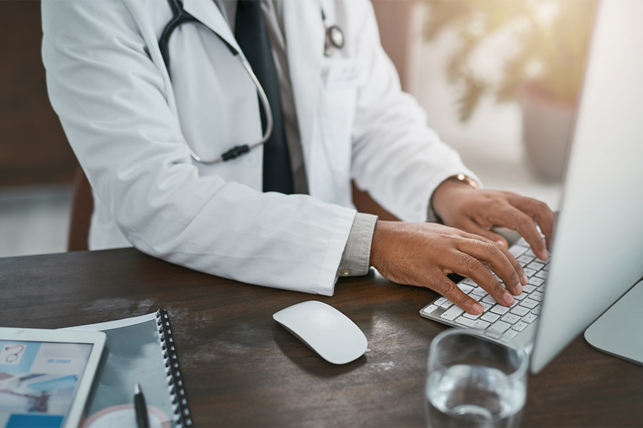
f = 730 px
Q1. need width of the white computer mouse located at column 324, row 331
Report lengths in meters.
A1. about 0.050m

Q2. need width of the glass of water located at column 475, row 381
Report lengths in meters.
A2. about 0.082m

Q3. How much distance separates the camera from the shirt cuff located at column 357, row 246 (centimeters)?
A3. about 90.8cm

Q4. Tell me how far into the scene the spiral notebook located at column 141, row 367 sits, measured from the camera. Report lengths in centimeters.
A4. about 72.7cm

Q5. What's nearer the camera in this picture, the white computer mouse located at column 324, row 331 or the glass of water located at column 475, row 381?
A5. the glass of water

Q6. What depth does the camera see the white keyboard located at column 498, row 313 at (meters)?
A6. about 0.809m

